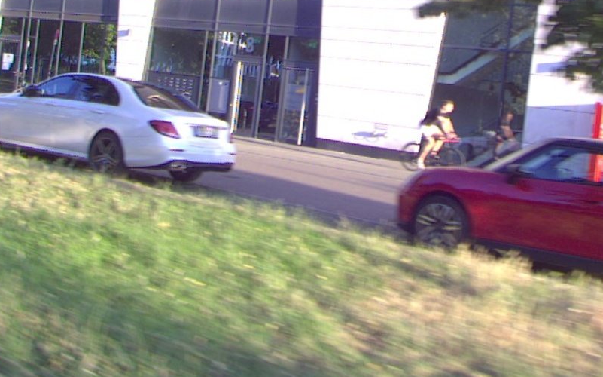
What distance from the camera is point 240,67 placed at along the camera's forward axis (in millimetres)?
28929

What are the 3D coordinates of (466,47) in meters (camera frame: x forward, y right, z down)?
(23.02, 5.23, -4.27)

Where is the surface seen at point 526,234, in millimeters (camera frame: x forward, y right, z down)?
(7600, 2328, 454)

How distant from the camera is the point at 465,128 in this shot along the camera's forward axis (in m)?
23.1

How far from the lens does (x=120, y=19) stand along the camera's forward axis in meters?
27.0

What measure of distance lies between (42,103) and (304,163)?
24.3 feet

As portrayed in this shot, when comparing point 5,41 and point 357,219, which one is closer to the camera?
point 357,219

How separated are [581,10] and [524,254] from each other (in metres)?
3.13

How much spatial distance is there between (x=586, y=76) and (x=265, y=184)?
25.4ft

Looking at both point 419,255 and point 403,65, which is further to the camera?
point 403,65

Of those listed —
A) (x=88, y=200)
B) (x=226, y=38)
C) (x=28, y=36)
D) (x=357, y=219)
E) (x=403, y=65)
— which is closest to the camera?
(x=88, y=200)

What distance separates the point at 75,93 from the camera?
11.3 meters

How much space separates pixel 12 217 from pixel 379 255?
345 cm

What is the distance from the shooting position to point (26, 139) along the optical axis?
38.6 ft

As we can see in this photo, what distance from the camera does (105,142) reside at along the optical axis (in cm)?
1086

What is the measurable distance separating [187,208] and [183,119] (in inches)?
105

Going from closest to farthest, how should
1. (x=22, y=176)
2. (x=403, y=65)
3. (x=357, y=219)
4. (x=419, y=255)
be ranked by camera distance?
(x=419, y=255) < (x=22, y=176) < (x=357, y=219) < (x=403, y=65)

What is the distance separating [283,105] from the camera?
23.1 metres

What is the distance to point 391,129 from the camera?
20.9m

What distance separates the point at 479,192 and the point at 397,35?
1354 centimetres

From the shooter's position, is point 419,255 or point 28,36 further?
point 28,36

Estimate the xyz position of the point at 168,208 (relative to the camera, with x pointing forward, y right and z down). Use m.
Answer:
(7.94, -1.39, 0.19)

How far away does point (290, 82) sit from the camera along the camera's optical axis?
23934 mm
